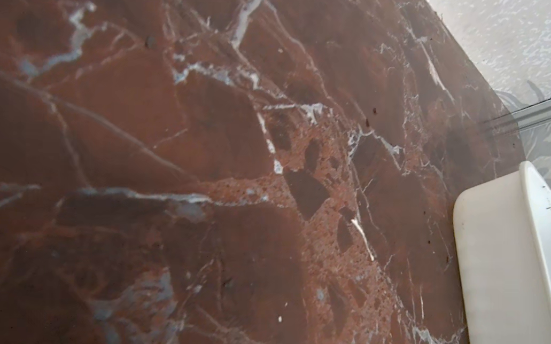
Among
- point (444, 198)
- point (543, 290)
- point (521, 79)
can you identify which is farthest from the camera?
point (521, 79)

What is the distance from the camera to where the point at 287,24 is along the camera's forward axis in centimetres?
20.3

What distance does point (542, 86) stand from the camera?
0.65 meters

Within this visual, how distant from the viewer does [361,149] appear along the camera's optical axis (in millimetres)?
225

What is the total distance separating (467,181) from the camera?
1.187 feet

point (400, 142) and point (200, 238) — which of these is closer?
point (200, 238)

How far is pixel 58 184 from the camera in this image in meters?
0.11

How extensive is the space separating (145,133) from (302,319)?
0.10 meters

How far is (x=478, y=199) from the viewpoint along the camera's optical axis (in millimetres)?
284

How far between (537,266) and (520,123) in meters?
0.62

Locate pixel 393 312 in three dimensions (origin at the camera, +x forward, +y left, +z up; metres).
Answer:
(0.203, -0.070, -0.077)

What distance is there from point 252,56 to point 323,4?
3.60 inches

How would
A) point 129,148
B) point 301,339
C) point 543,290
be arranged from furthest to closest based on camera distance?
point 543,290 > point 301,339 > point 129,148

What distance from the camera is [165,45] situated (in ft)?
0.47

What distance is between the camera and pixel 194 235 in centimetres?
13.0

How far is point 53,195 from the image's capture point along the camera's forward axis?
0.346 ft

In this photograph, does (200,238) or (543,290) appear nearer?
(200,238)

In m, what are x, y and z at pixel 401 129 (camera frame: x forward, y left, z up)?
(0.277, -0.101, 0.031)

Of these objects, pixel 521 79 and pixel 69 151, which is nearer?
pixel 69 151

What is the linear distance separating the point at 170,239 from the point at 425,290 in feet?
0.61

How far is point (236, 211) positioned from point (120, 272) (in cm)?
4.8

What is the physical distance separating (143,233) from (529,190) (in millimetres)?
264

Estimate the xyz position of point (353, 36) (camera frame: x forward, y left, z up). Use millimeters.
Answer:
(258, -58, 91)
